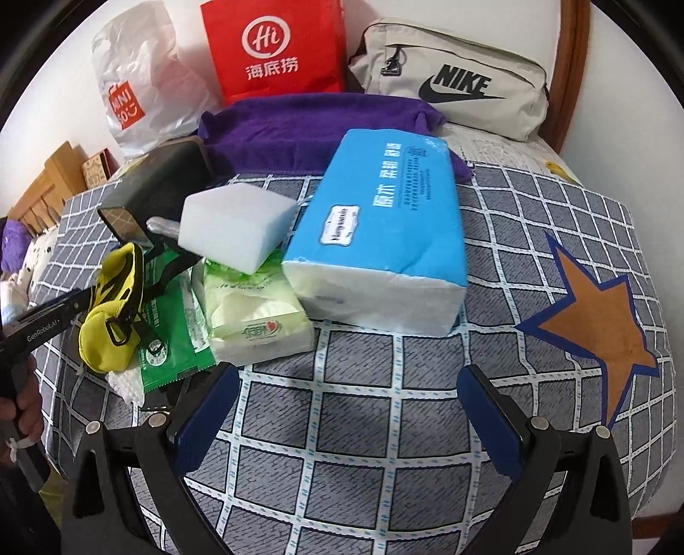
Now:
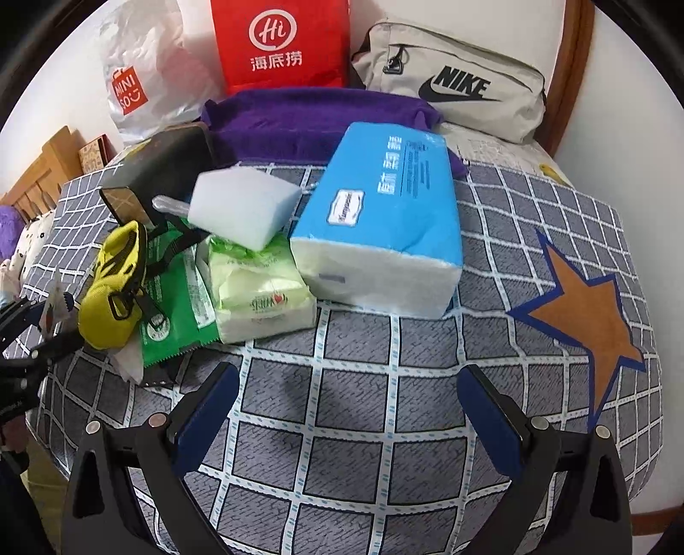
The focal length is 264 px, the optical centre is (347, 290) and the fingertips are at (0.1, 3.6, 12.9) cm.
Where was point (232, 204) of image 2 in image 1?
[221, 226]
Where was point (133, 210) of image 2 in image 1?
[132, 228]
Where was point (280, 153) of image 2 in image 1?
[278, 165]
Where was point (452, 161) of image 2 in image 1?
[455, 164]
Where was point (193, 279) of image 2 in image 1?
[189, 302]
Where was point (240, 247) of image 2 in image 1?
[233, 269]
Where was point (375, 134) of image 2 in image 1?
[372, 141]
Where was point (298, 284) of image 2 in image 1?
[293, 308]
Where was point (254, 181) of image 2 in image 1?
[246, 200]
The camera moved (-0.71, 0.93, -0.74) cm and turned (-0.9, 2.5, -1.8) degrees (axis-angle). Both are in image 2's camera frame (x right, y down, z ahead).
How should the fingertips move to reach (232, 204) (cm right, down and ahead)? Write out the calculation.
Same point in image 1: (221, 226)
Lens distortion: noticeable, but triangulation still works here
Corrected for the turn = (221, 226) rotated by (0.9, -2.5, 1.8) degrees = (208, 216)
Shift in x = 208 − 232 = -24 px
Pixels from centre = 208 − 347 = -139 px
Depth = (focal length × move right − pixels from centre × move ahead) / shift = (264 × (-0.71) − (-139) × (-0.74)) / (-24) = (-187.44 − 102.86) / (-24) = -290.3 / (-24) = 12.1 cm
Right of the camera ≈ -5.9 cm
Down from the camera ≈ -4.4 cm
From the fingertips = (right, down, depth) − fingertips = (-5.9, -4.4, 12.1) − (0.1, 3.6, 12.9) = (-6.0, -8.0, -0.8) cm
If I closed now, would that point be between the fingertips? no
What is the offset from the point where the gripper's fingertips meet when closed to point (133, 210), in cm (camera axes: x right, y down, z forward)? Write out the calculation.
Same point in image 1: (132, 228)
Lens distortion: noticeable, but triangulation still works here
Corrected for the turn = (132, 228) rotated by (0.9, -2.5, 1.8) degrees = (113, 214)
Shift in x = 113 − 133 = -20 px
Pixels from centre = 113 − 347 = -234 px
Depth = (focal length × move right − pixels from centre × move ahead) / shift = (264 × (-0.71) − (-234) × (-0.74)) / (-20) = (-187.44 − 173.16) / (-20) = -360.6 / (-20) = 18.0 cm
Right of the camera ≈ -20.4 cm
Down from the camera ≈ -7.6 cm
From the fingertips = (right, down, depth) − fingertips = (-20.4, -7.6, 18.0) − (0.1, 3.6, 12.9) = (-20.5, -11.2, 5.1) cm
If I closed now, would that point be between the fingertips? no
